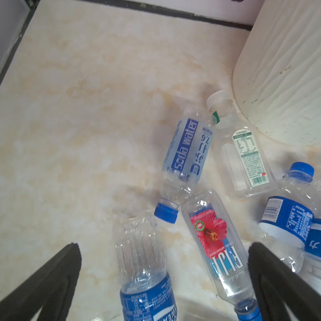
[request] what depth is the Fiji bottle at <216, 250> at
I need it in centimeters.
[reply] That's 22.5 centimeters.
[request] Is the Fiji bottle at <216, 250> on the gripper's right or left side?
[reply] From what I can see, right.
